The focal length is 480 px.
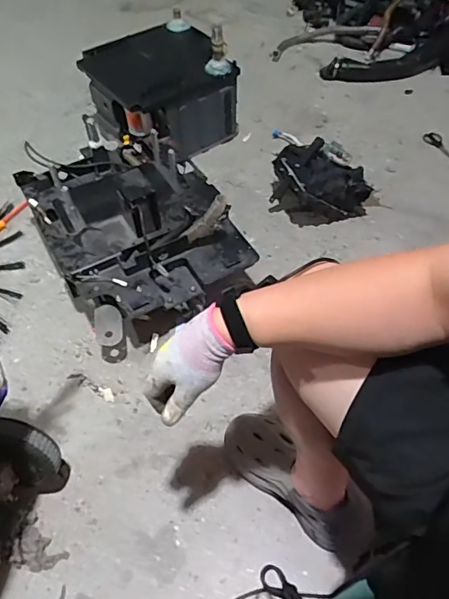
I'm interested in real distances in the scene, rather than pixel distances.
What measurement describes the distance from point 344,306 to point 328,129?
4.172ft

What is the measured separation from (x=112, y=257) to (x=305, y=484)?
2.035 ft

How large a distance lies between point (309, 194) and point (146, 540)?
868 mm

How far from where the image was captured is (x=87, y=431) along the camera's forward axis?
1.033 m

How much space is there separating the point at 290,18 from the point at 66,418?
5.862 ft

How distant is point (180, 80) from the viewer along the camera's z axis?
136.9 centimetres

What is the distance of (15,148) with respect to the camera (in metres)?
1.534

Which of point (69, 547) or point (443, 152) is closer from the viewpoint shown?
point (69, 547)

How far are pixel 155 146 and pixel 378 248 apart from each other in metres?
0.652

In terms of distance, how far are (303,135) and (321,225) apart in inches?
16.89

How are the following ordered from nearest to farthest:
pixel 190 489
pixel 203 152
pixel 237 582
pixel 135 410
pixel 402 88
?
1. pixel 237 582
2. pixel 190 489
3. pixel 135 410
4. pixel 203 152
5. pixel 402 88

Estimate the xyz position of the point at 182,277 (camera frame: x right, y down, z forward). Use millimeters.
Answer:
(-96, -52, 1118)

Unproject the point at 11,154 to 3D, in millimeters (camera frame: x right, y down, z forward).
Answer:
(-673, -458, 1526)

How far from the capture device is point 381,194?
54.57 inches

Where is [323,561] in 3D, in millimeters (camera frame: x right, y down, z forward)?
(176, 462, 863)

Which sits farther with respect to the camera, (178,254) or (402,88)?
(402,88)

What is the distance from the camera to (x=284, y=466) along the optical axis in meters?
0.870

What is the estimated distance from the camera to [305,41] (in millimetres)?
1900

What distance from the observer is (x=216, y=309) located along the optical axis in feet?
1.777

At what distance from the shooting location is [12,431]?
2.758ft

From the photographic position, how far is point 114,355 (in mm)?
1127

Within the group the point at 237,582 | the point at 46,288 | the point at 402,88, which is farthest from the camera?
the point at 402,88

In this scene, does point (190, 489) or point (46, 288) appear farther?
point (46, 288)
